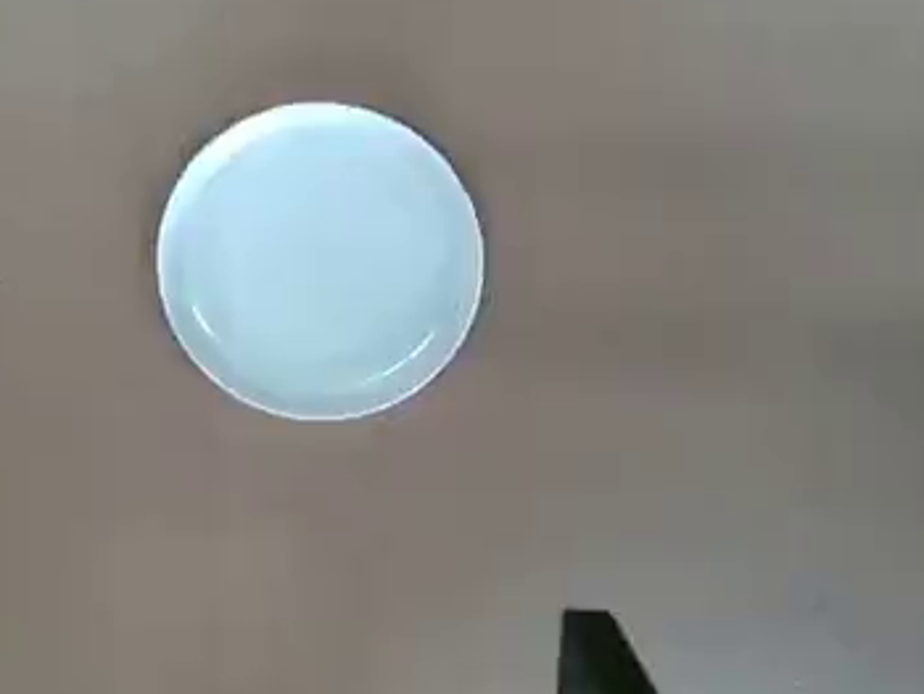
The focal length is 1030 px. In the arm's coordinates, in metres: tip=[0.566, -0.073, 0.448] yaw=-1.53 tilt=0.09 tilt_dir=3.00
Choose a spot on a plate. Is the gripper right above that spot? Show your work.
Plate: pixel (318, 244)
Spot straight below the gripper: (329, 218)
Gap right in the image ≈ -0.007 m
Gap up in the image ≈ -0.016 m
Image right, in the arm's axes = (cos(yaw), sin(yaw)) = (cos(-1.53), sin(-1.53)) = (0.041, -0.999)
Image up, in the arm's axes = (-sin(yaw), cos(yaw)) = (0.999, 0.041)
Move = gap right × image right + gap up × image up = -0.007 × (0.041, -0.999) + (-0.016) × (0.999, 0.041) = (-0.016, 0.006) m
Target = tip + move = (0.566, -0.073) + (-0.016, 0.006) = (0.550, -0.067) m
Distance to move = √((-0.016)² + 0.006²) = 0.017 m
Lined up (within 0.02 m)? 0.017 < 0.02, so yes
